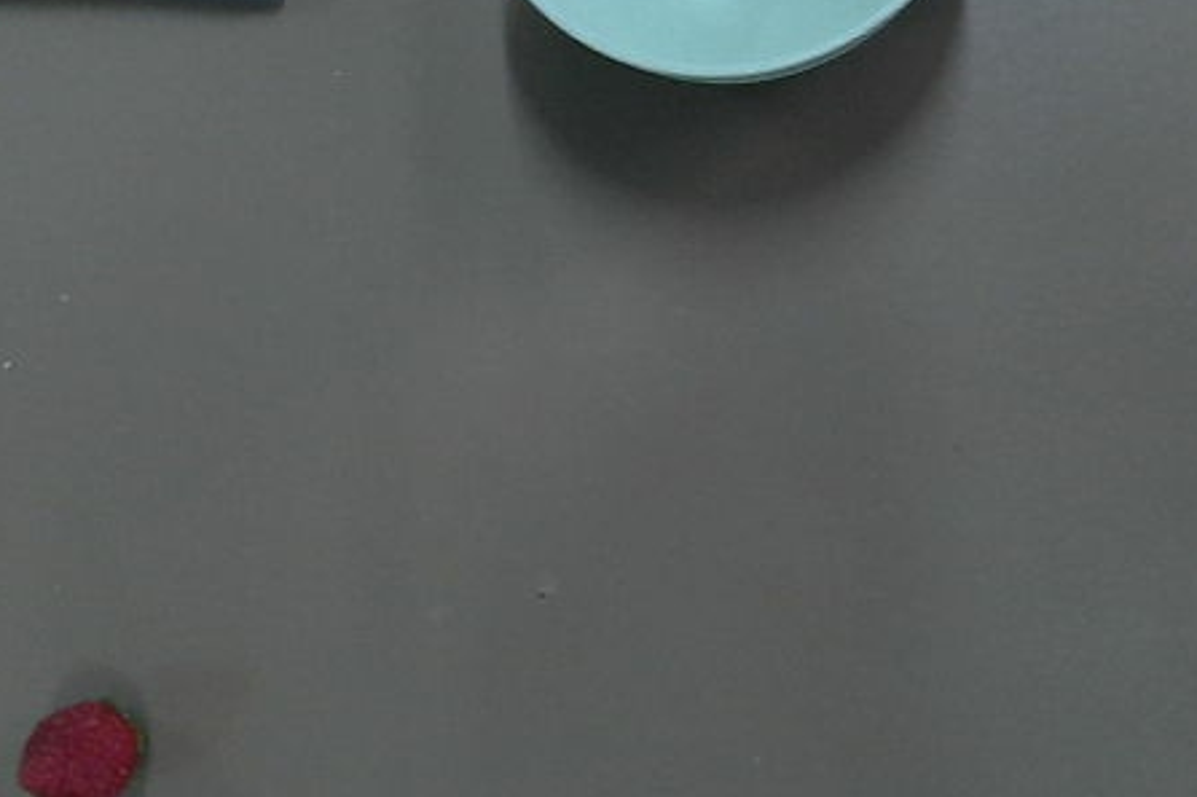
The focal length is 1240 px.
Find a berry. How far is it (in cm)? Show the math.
Position in the image: (79, 763)
Edges: (38, 727), (125, 785)
Span in the image = √((125 - 38)² + (785 - 727)²) = 105 px
Real span ≈ 3.0 cm
Depth = focal length × real span / span in the image = 1240 × 3.0 / 105 = 35.4 cm
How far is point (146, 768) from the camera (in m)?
0.377
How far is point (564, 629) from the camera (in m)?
0.360
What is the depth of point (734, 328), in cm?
35.8
